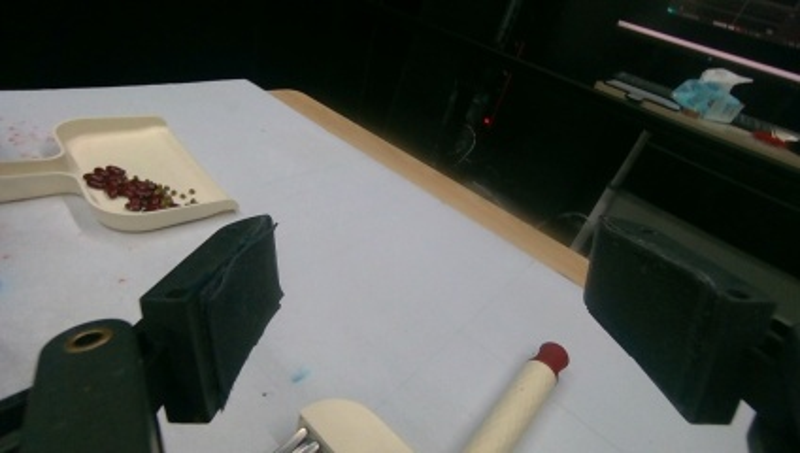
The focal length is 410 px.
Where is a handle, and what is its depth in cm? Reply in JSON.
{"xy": [514, 401], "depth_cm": 25.2}
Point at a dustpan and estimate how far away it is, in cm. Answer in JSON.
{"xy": [121, 142], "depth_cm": 41.0}
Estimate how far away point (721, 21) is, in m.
1.232
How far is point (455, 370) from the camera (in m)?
0.284
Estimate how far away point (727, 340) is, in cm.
6.3
